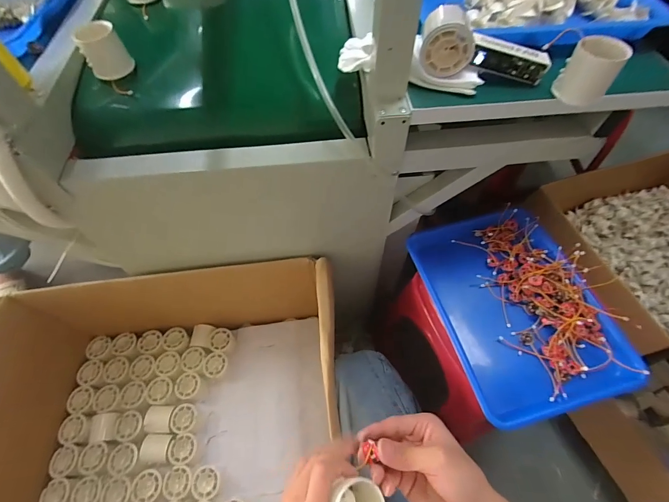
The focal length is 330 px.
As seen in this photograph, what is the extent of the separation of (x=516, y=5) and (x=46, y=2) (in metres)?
0.702

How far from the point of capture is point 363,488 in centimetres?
31.9

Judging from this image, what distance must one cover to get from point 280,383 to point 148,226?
1.521ft

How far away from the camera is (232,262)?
2.183 feet

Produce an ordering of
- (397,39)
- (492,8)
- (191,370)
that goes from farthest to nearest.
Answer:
(191,370)
(492,8)
(397,39)

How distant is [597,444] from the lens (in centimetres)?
77.6

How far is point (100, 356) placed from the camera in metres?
0.772

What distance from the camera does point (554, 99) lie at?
15.44 inches

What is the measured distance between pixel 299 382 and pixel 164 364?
1.024ft

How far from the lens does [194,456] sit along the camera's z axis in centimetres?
69.7

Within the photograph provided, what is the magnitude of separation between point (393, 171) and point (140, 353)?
715mm

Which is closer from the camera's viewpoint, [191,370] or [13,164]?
[13,164]

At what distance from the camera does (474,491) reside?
0.294 m

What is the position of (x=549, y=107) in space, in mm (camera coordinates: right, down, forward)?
(262, -175, 403)

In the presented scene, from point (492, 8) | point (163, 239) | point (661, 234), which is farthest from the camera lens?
point (661, 234)

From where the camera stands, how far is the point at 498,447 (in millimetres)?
896

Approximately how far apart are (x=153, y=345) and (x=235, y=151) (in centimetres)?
57.5

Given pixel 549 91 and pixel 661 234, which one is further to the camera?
pixel 661 234

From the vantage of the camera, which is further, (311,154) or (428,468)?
(311,154)

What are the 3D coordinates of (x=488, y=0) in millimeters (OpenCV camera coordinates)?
(222, -363, 478)

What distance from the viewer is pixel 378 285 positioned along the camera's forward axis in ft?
3.292

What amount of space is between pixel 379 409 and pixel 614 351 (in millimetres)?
378

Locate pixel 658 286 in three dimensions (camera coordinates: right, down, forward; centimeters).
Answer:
(81.6, 8.8, 83.0)
